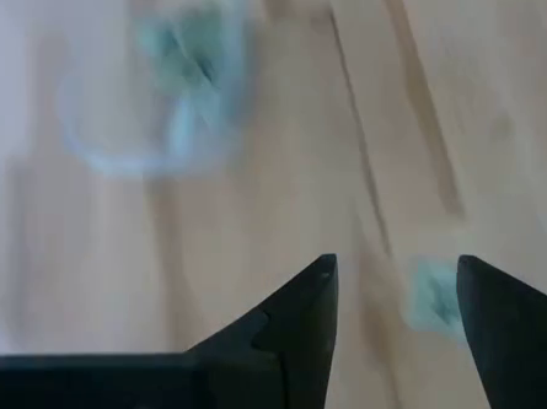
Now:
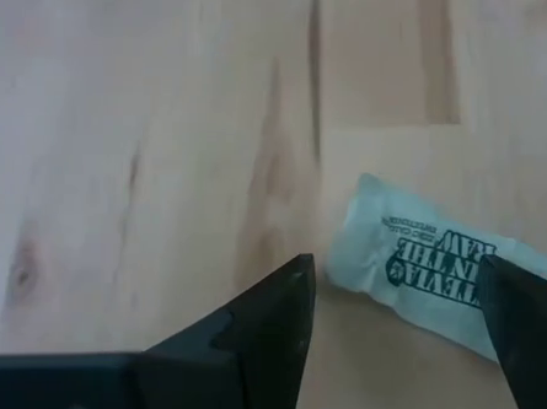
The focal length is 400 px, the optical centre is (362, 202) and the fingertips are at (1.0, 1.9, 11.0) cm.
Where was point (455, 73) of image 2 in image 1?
[455, 178]
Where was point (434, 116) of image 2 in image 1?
[448, 209]
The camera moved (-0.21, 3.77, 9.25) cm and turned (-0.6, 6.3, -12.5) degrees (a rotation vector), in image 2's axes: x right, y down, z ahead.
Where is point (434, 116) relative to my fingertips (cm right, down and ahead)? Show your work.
Same point in image 1: (448, 209)
Lens distortion: small
Corrected for the turn = (448, 209) rotated by (0.6, -6.3, 12.5) degrees = (400, 218)
Disparity in y = 218 - 116 = 102 px
Pixels from centre = 218 - 202 = 16 px
Depth = (focal length * move down - pixels from centre * move ahead) / disparity = (400 * 3.77 - 16 * 9.25) / 102 = (1508 - 148) / 102 = 1360 / 102 = 13.3 cm
Right of the camera = (x - centre x) * depth / focal length = (434 - 362) * 13.3 / 400 = 2.4 cm
Down from the camera = (y - centre y) * depth / focal length = (116 - 202) * 13.3 / 400 = -2.9 cm
From the fingertips = (right, down, depth) - fingertips = (2.4, -2.9, 13.3) - (1.0, 1.9, 11.0) = (1.4, -4.8, 2.3) cm
If I closed now, would that point be between the fingertips? no
